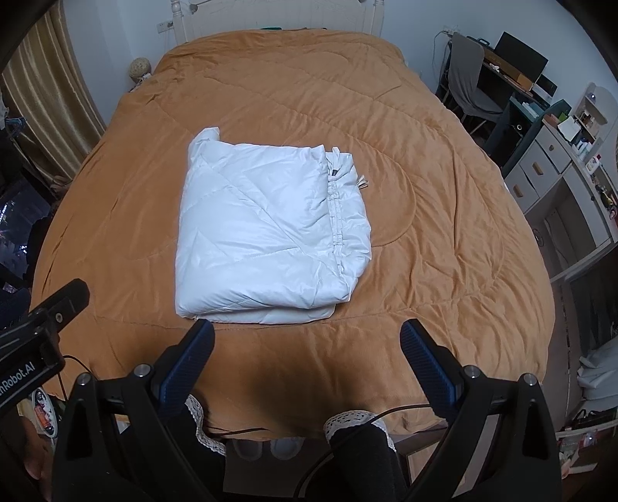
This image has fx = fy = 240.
Question: quick q: the surface at (x=144, y=310) under 200 millimetres from the cam?
Answer: No.

Question: Which one's nearer, the surface at (x=296, y=248) or the surface at (x=110, y=254)?
Answer: The surface at (x=296, y=248).

Question: Determine whether the surface at (x=287, y=443) or the surface at (x=173, y=238) is closer to the camera.
Answer: The surface at (x=173, y=238).

Question: Which is the more distant of the surface at (x=341, y=380) and the surface at (x=247, y=55)?
Answer: The surface at (x=247, y=55).

